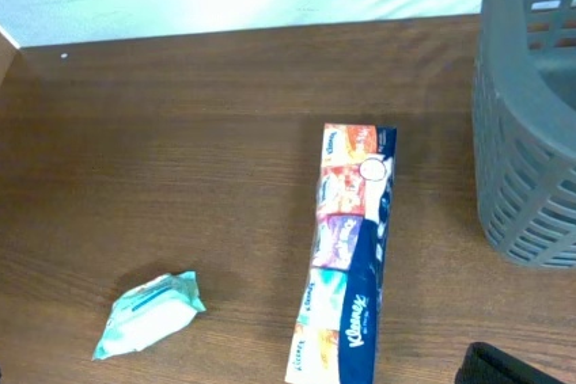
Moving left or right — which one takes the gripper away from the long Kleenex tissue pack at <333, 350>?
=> Left
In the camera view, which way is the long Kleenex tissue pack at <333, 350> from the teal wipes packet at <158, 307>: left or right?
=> Right
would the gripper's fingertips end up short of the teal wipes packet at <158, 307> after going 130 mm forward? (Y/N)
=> Y
